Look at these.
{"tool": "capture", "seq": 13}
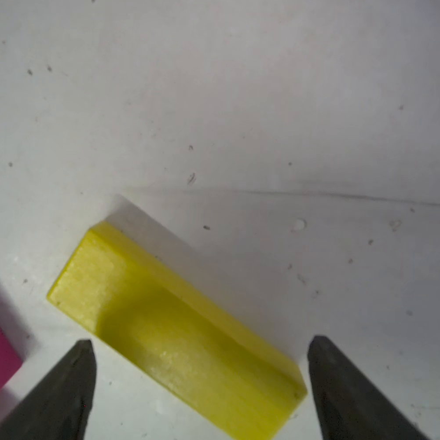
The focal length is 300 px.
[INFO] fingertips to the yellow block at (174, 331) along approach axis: 0.6 centimeters
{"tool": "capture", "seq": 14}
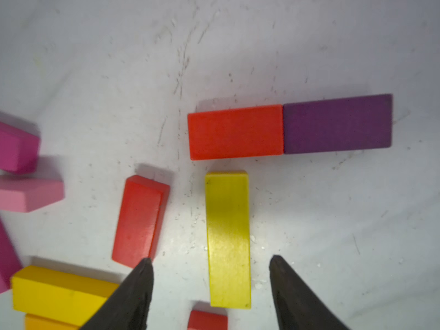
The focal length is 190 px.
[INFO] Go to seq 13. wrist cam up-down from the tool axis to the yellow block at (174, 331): up 0.4 centimeters
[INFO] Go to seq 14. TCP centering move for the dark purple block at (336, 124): right 7.4 centimeters; up 5.8 centimeters
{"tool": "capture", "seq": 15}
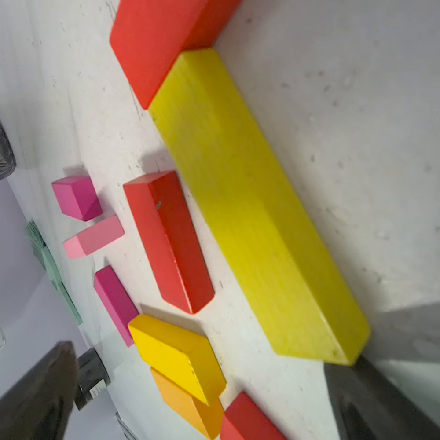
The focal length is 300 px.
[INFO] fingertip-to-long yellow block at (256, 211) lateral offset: right 1.5 centimeters
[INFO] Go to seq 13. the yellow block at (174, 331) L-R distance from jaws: left 0.9 centimeters
